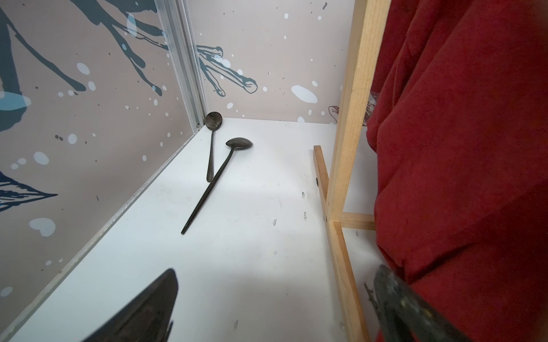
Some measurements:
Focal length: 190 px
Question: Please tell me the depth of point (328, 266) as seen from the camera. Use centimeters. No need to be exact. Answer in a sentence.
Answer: The depth of point (328, 266) is 20 centimeters.

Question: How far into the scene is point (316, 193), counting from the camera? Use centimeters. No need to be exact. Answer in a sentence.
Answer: Seen from the camera, point (316, 193) lies at a depth of 28 centimeters.

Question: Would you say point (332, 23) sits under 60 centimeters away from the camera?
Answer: Yes

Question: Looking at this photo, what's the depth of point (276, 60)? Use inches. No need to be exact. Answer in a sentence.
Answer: Along the camera's viewing axis, point (276, 60) is 17 inches out.

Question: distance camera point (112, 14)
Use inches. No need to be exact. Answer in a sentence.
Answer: Along the camera's viewing axis, point (112, 14) is 11 inches out.

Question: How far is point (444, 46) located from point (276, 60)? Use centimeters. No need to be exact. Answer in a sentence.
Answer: Point (444, 46) and point (276, 60) are 35 centimeters apart.

